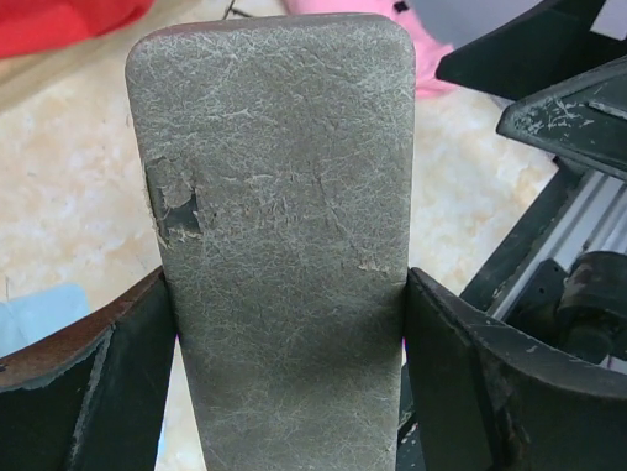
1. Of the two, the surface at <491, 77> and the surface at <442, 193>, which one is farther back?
The surface at <442, 193>, I'd say.
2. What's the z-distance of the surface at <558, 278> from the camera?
The depth is 0.578 meters.
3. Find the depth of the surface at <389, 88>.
Roughly 0.107 meters.
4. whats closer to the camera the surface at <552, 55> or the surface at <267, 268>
Going with the surface at <267, 268>.
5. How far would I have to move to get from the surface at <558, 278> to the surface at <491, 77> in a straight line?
They're about 0.371 meters apart.
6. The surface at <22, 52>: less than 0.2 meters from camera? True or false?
False
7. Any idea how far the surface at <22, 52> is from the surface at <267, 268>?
Just about 0.390 meters.
